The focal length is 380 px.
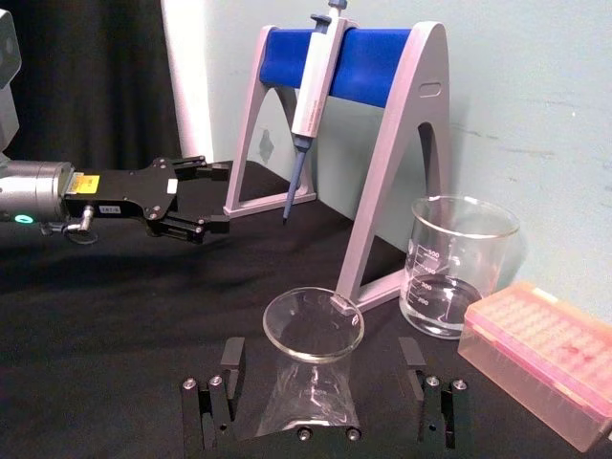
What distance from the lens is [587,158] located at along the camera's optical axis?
308mm

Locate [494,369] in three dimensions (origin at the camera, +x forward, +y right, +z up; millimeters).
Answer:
(318, 163, -119)

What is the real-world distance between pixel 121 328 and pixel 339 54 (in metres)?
0.355

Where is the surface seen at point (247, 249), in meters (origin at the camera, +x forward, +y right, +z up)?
(0.511, -0.076, -0.026)

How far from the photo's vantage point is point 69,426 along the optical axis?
0.907ft

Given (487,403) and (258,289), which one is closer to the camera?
(487,403)

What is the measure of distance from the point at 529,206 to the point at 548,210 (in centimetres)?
1.7

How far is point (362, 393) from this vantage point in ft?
1.015

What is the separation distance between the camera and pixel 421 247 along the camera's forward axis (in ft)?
1.131

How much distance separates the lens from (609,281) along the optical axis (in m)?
0.314

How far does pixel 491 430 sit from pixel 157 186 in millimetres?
352

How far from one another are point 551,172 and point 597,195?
1.59 inches

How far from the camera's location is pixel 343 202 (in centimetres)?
61.6

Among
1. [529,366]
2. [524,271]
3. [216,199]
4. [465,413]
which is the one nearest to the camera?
[465,413]

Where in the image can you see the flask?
(311, 383)

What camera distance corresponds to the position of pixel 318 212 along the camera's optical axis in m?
0.625

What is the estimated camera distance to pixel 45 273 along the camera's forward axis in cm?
44.6

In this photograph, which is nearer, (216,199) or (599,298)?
(599,298)
